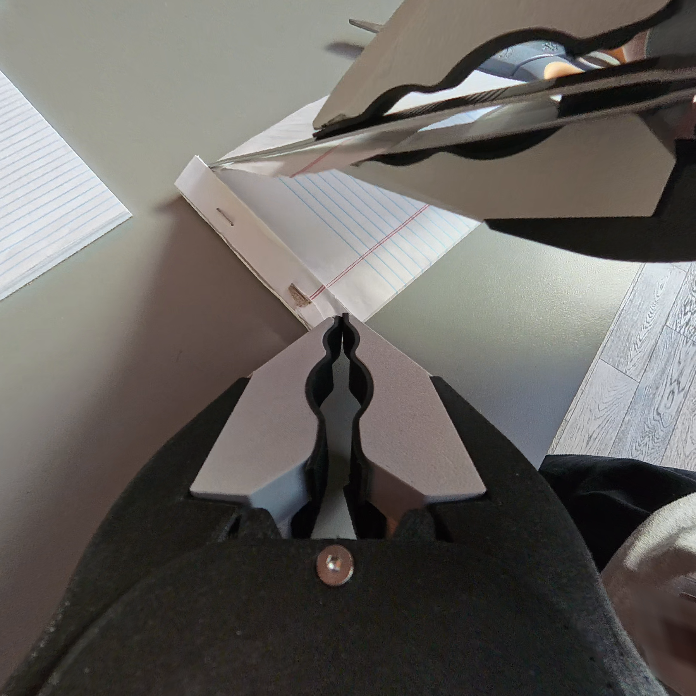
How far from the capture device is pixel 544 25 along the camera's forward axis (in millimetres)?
67

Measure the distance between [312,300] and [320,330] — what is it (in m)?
0.046

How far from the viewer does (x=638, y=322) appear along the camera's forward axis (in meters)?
1.259

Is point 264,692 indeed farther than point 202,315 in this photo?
No

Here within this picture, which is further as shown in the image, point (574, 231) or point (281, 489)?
point (574, 231)

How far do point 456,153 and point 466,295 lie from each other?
3.43 inches

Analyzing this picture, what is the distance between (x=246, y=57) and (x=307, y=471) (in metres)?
0.280

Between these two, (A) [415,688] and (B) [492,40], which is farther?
(B) [492,40]

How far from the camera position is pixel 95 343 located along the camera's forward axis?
152mm

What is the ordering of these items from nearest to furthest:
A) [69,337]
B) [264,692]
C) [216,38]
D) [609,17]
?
1. [264,692]
2. [609,17]
3. [69,337]
4. [216,38]

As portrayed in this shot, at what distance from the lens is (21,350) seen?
0.489 feet

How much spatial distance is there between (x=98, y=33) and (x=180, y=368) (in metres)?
0.261

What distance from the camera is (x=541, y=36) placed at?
7.1 cm

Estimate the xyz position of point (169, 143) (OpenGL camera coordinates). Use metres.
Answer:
(-0.111, 0.127, -0.192)

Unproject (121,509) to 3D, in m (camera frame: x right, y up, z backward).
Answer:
(-0.045, -0.032, -0.061)

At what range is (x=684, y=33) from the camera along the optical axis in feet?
0.234

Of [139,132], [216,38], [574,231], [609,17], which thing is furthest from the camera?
[216,38]

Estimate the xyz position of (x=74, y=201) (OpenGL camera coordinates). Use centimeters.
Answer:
(-15.5, 8.3, -17.5)

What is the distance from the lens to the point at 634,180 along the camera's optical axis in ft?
0.251

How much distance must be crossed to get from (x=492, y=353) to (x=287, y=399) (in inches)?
4.51

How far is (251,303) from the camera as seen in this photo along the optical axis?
0.161m

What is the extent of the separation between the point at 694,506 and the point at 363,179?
0.323 metres

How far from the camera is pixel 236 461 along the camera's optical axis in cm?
7.1
